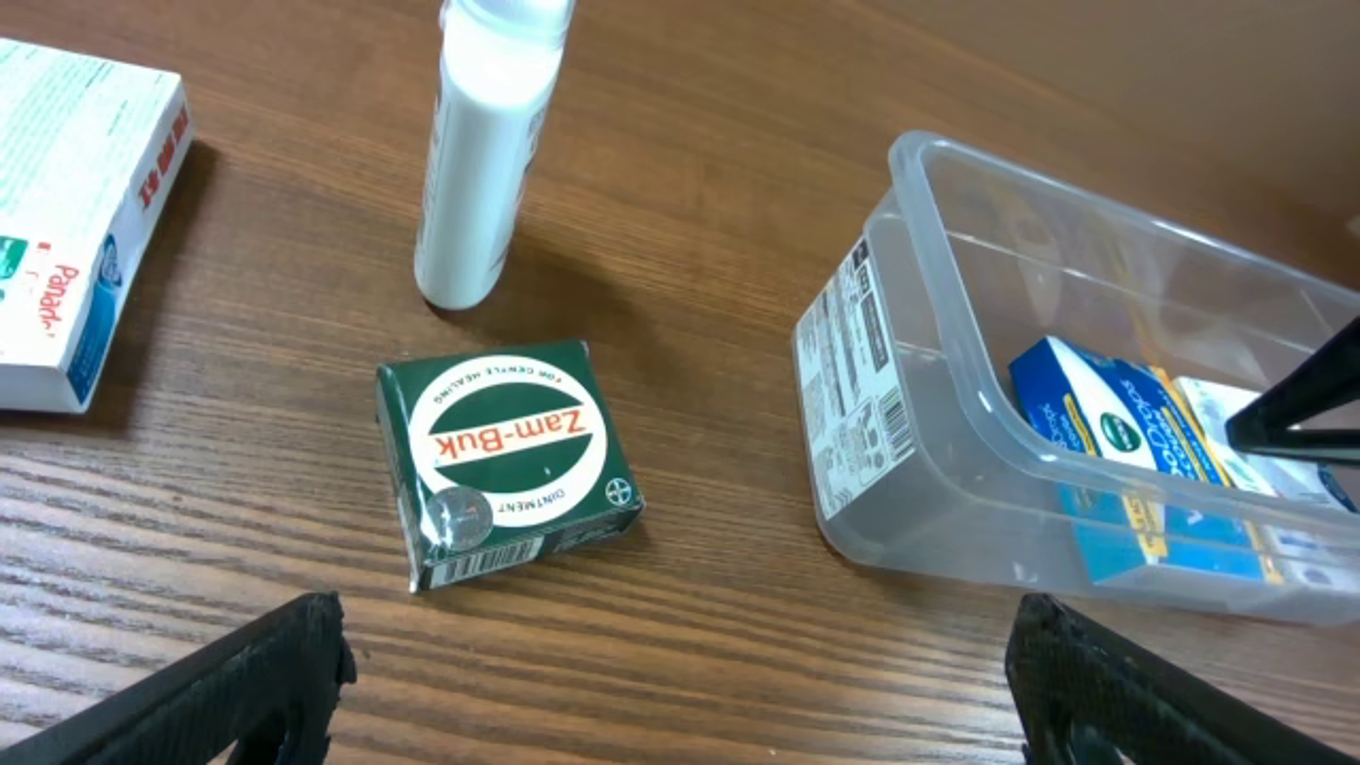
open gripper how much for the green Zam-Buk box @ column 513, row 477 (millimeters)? 62 mm
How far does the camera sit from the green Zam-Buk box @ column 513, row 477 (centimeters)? 18.8 cm
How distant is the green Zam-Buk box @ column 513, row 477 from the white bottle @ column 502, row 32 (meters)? 0.116 m
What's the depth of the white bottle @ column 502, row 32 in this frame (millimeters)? 177 mm
